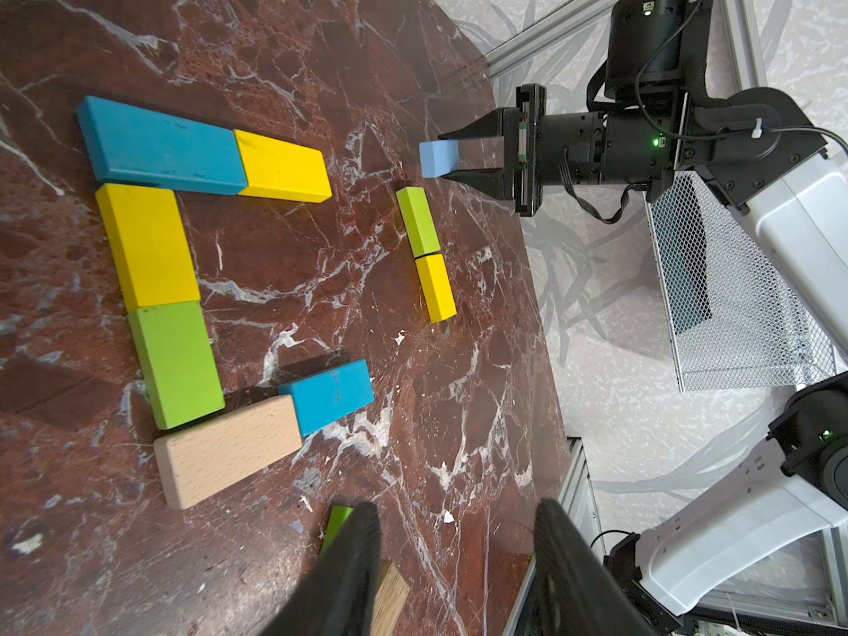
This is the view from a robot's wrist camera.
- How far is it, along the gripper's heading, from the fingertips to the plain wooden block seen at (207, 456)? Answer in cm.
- about 5.5 centimetres
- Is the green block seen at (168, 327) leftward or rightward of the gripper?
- left
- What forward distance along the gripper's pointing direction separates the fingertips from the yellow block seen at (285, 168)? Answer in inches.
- about 6.8 inches
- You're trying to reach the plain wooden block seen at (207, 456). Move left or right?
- left
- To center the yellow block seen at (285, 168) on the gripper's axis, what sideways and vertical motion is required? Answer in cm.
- left 10.7 centimetres / up 6.5 centimetres
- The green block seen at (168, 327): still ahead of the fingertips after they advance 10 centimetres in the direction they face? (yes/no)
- no
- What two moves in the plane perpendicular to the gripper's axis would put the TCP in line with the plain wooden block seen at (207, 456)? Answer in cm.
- left 11.3 centimetres / down 3.7 centimetres
